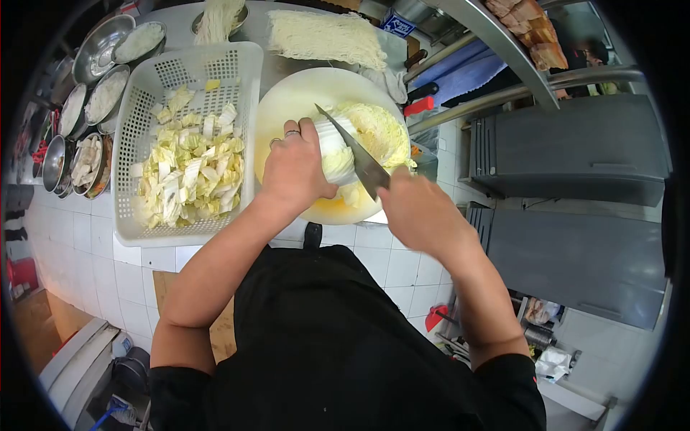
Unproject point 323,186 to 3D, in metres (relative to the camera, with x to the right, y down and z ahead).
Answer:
(-0.026, -0.060, 0.319)

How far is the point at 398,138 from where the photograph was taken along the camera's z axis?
400 millimetres

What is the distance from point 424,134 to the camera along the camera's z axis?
0.938 meters

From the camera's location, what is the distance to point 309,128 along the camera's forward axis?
299 millimetres

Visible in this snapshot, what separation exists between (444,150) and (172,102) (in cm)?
179.8

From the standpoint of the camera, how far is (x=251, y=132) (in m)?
0.362

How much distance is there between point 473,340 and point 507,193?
6.098 ft

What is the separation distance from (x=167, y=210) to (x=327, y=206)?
33.8cm

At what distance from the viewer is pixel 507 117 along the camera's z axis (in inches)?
44.55

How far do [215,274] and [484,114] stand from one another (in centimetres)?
196.8

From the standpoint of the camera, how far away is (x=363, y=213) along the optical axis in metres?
0.475

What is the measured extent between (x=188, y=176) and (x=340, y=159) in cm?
30.0

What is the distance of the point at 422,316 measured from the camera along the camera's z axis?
1.674 metres

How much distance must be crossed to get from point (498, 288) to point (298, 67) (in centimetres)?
66.7

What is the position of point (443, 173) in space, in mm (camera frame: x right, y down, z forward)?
(815, -438, 1594)

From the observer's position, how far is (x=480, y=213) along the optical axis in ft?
4.459

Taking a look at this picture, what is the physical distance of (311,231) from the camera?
129.8cm

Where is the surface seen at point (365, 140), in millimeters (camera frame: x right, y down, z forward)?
(44, -163, 390)
